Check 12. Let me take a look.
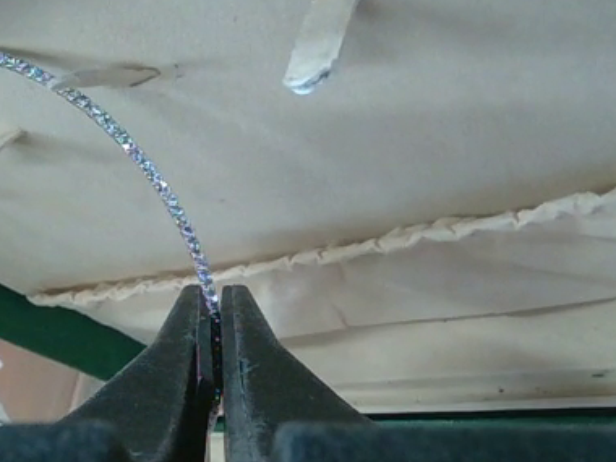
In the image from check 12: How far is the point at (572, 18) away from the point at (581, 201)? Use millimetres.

Around 46 mm.

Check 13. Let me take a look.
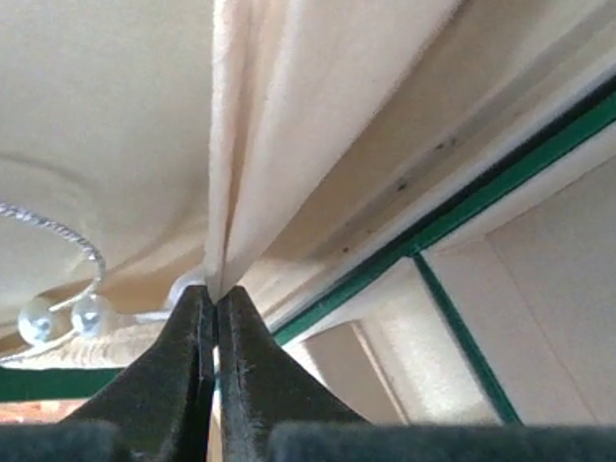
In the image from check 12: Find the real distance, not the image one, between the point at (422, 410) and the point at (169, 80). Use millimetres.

Around 121 mm.

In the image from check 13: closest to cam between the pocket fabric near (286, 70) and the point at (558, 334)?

The pocket fabric near (286, 70).

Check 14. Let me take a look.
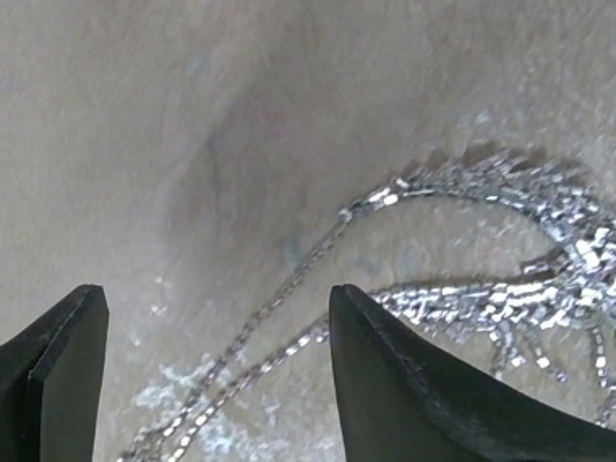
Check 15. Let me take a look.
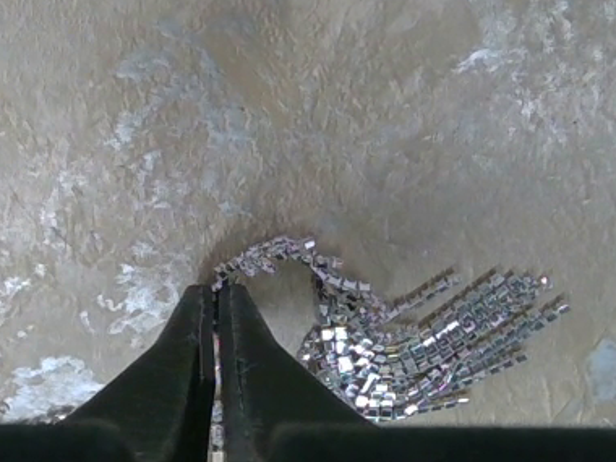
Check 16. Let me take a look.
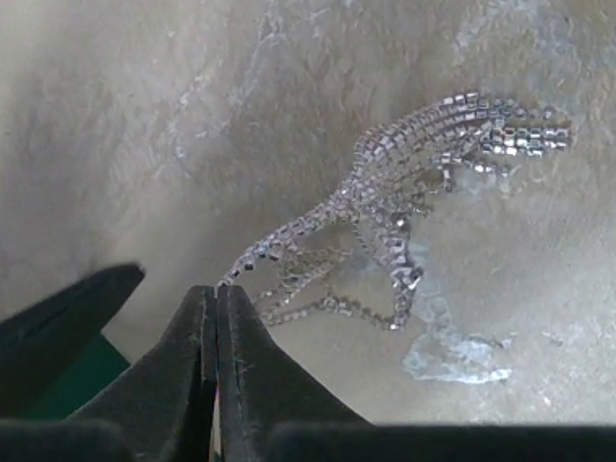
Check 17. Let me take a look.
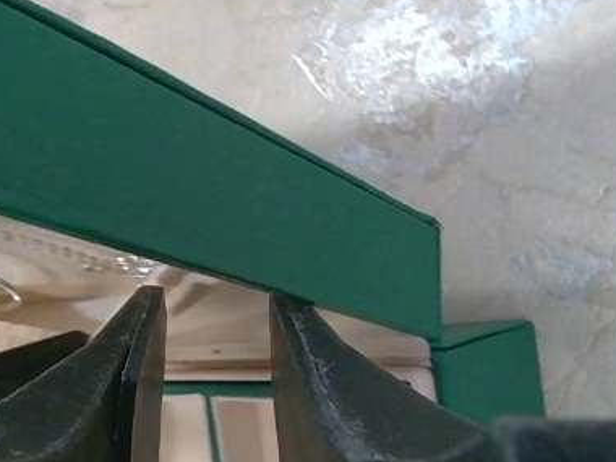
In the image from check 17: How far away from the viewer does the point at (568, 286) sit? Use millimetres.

Around 205 mm.

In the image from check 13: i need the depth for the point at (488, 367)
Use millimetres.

Around 138 mm.

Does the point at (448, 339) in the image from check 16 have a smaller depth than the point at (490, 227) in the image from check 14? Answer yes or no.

No.

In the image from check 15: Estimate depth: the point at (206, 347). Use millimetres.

Around 107 mm.

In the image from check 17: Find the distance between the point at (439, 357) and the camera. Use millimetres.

Around 165 mm.

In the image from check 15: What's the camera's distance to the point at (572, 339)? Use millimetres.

Around 158 mm.

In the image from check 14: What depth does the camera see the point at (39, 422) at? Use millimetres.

Around 90 mm.

